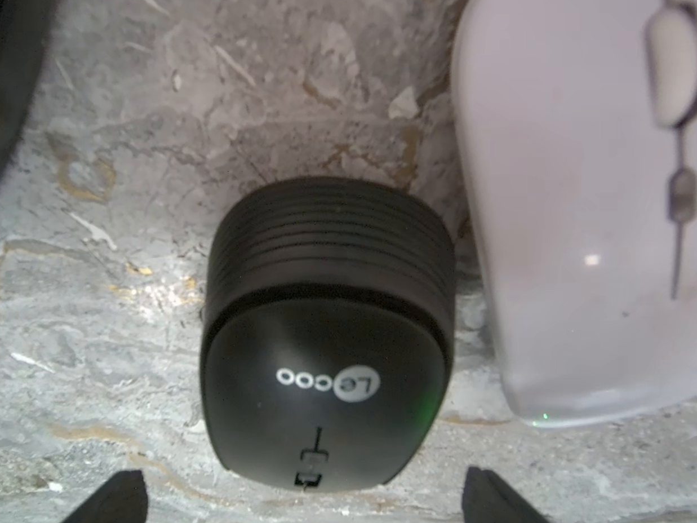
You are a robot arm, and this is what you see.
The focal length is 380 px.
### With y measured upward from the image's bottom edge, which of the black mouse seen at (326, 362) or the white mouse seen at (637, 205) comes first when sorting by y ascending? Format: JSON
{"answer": "the black mouse"}

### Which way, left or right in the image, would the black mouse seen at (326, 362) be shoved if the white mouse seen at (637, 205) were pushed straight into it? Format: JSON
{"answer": "left"}

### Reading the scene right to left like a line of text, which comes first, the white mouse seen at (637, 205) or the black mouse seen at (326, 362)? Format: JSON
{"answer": "the white mouse"}

